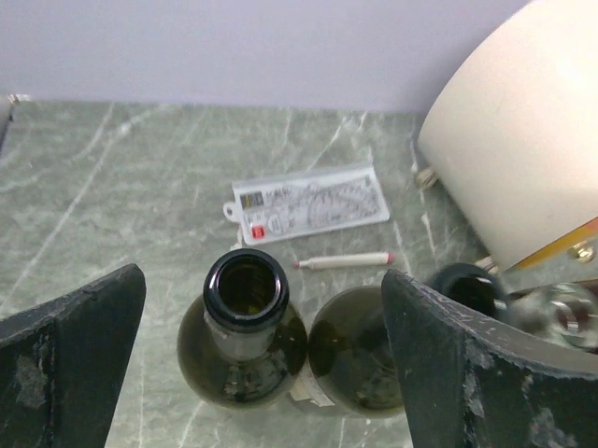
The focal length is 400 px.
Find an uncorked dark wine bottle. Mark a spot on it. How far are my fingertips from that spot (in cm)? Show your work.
Where the fingertips would meet: at (261, 273), depth: about 14.9 cm
Uncorked dark wine bottle: at (242, 335), depth: about 13.3 cm
Ahead = object depth - fingertip depth = 13.3 - 14.9 = -1.6 cm
Right of the fingertips: about -0.6 cm
Down from the fingertips: about 1.8 cm
Total distance = sqrt(ahead^2 + right^2 + down^2) = sqrt((-1.6)^2 + (-0.6)^2 + 1.8^2) = 2.5 cm
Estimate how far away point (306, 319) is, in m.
0.42
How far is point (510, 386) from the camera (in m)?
0.07
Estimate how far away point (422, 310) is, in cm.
10.8
